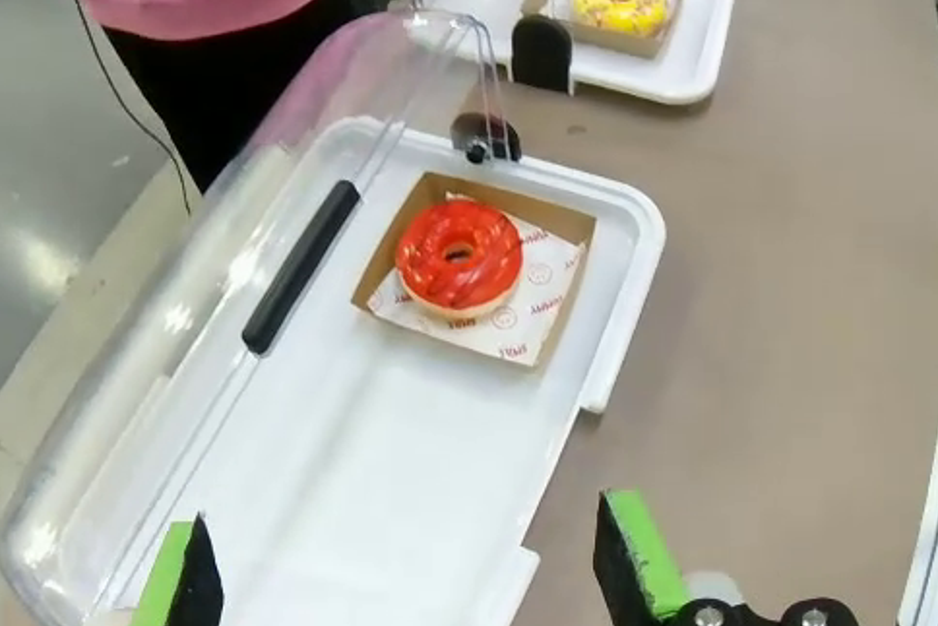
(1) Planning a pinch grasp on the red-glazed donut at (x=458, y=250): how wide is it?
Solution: 90 millimetres.
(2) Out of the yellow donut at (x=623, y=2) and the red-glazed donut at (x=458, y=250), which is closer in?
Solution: The red-glazed donut.
